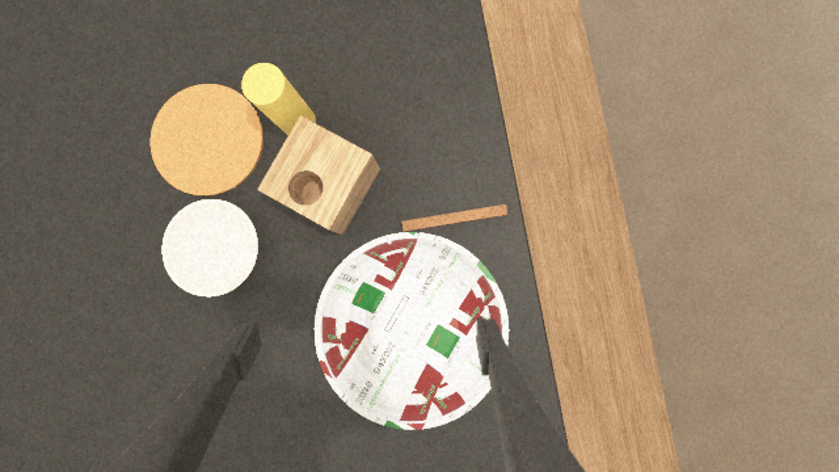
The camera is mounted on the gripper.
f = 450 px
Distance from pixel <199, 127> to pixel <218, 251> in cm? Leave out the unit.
11.5
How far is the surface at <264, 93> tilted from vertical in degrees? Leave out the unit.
90
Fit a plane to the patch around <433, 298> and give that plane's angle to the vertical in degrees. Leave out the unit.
90
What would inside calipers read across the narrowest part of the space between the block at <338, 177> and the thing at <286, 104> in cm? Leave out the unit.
0.5
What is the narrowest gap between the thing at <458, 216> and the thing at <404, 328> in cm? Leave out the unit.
2.3
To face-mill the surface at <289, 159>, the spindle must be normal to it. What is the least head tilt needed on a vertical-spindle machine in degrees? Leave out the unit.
0
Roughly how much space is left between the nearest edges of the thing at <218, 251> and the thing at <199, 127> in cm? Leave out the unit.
1.3
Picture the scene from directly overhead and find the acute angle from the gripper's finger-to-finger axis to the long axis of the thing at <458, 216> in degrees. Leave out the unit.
8
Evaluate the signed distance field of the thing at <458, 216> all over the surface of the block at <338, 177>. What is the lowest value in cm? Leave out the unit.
4.1
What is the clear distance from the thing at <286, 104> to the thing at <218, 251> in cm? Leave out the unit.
7.8
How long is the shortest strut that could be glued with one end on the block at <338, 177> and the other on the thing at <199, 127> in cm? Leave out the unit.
3.5
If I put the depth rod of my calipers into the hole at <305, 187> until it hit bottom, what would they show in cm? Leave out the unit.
3.6
